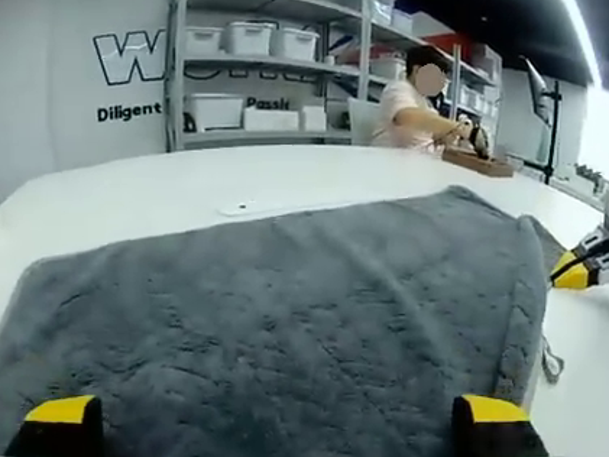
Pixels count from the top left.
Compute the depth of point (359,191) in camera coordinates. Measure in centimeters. ~52.3cm
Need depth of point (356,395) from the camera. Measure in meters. ~0.139m
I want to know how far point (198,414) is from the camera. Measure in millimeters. ~118mm
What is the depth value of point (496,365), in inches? ~6.3in
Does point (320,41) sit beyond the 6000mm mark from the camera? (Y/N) N
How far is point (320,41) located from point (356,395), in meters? ~3.274m
